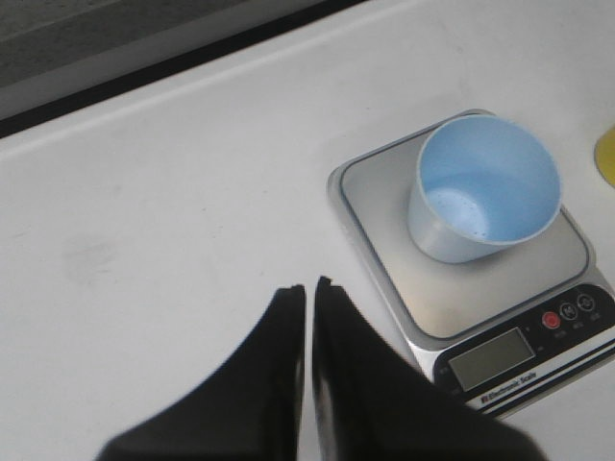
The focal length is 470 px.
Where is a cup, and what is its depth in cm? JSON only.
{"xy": [485, 194], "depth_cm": 30.8}
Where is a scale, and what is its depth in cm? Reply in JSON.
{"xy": [501, 327], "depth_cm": 31.9}
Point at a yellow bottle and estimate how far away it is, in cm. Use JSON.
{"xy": [601, 151], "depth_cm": 37.7}
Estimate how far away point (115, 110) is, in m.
0.402
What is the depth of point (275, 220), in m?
0.368
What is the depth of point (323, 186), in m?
0.378
